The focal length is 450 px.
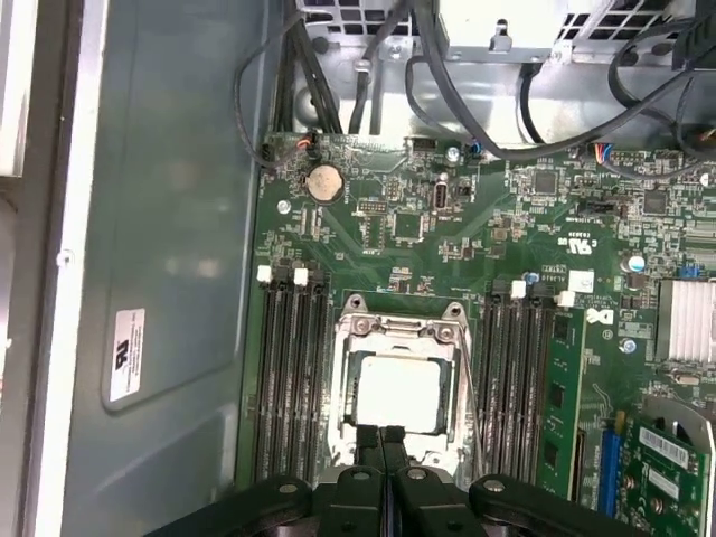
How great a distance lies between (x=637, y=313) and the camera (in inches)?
9.34

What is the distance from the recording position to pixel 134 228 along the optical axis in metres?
0.15

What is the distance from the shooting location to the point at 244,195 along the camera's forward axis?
0.812ft

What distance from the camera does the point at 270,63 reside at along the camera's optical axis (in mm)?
265

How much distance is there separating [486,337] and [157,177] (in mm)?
179

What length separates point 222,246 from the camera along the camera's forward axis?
0.733ft

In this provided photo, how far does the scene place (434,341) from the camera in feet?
0.79

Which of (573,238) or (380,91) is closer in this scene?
(573,238)

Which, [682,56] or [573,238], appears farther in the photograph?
[573,238]

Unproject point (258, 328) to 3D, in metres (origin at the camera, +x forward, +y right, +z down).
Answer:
(0.259, -0.056, 0.032)

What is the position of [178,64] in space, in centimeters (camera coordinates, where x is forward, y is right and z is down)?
(16.8, -6.8, -8.0)

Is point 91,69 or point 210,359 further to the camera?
point 210,359

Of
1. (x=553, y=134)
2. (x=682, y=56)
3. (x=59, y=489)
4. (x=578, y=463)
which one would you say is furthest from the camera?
(x=553, y=134)

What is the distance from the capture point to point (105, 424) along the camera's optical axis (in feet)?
0.47

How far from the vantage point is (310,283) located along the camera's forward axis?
24.5cm

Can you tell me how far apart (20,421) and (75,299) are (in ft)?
0.11

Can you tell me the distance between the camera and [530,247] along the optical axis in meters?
0.24

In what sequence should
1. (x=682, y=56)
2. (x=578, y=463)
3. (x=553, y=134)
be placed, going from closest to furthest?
1. (x=682, y=56)
2. (x=578, y=463)
3. (x=553, y=134)

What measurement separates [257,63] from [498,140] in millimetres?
145

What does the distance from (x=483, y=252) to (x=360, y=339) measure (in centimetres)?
8.4

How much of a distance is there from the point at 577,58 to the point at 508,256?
0.13 m

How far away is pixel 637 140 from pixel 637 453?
169mm

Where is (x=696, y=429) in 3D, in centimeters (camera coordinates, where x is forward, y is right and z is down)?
(17.7, 13.8, 6.3)
